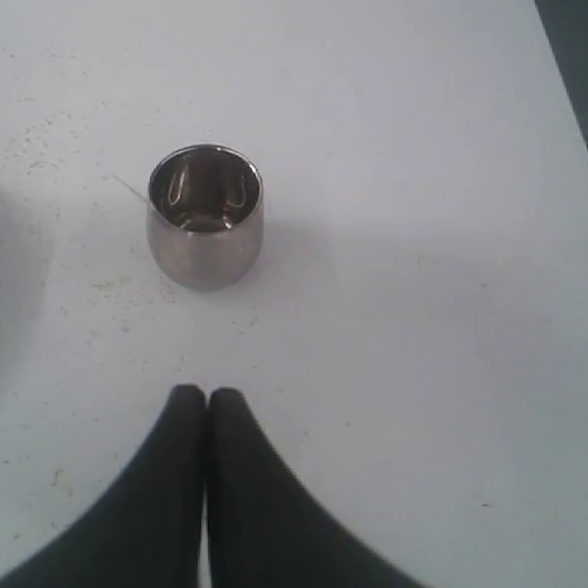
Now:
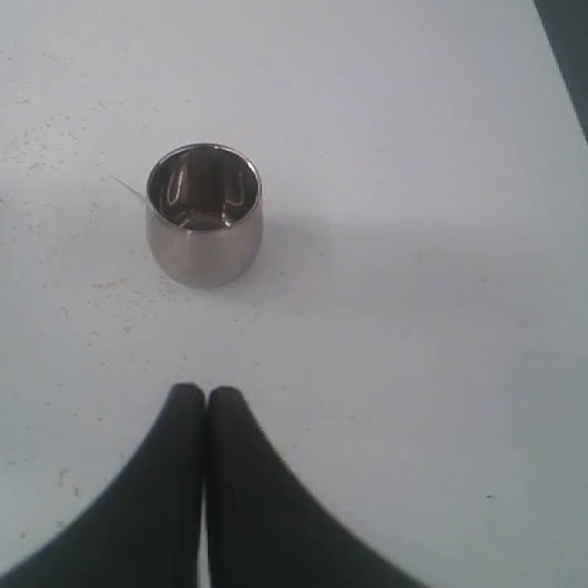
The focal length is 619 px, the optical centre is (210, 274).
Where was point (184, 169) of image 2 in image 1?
[186, 170]
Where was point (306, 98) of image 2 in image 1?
[309, 101]
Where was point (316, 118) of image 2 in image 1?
[319, 121]
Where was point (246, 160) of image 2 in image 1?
[248, 162]
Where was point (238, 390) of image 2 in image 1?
[239, 392]
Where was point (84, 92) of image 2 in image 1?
[87, 91]
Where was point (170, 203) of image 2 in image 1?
[171, 204]
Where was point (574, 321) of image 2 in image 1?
[575, 330]
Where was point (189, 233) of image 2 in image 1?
[190, 235]
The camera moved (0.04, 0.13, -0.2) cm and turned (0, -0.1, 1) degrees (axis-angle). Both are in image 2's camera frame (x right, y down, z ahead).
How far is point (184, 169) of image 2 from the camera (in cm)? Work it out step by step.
In image 1: (186, 170)
Lens distortion: small
Corrected for the turn = (186, 170) rotated by (0, 0.1, -1) degrees = (185, 170)
Parallax in x = 185 - 184 = 1 px, too small to triangulate
Depth ≈ 38.8 cm
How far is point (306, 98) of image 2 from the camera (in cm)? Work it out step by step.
In image 1: (309, 101)
Lens distortion: small
Corrected for the turn = (309, 101) rotated by (0, 0.1, -1) degrees = (307, 99)
Parallax in x = 307 - 306 = 1 px, too small to triangulate
Depth ≈ 50.4 cm
